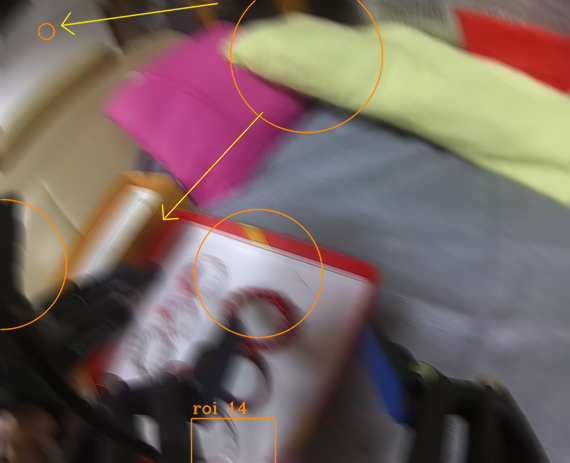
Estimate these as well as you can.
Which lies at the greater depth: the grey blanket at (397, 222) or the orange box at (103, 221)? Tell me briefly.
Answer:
That would be the orange box.
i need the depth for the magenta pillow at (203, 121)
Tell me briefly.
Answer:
Somewhere near 13.0 inches.
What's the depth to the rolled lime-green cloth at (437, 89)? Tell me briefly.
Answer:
The rolled lime-green cloth at (437, 89) sits about 8.5 inches away.
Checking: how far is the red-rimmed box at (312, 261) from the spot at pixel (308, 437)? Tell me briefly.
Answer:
I get 5.7 inches.
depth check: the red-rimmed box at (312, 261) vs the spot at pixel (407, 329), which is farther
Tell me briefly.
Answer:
The red-rimmed box at (312, 261) is further away.
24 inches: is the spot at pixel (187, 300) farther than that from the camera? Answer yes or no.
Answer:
No.
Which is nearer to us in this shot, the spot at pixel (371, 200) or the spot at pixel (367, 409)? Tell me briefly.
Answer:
The spot at pixel (367, 409) is closer.
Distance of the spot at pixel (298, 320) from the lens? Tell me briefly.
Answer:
Its depth is about 7.6 inches.
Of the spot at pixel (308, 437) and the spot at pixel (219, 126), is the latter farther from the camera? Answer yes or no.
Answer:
Yes.
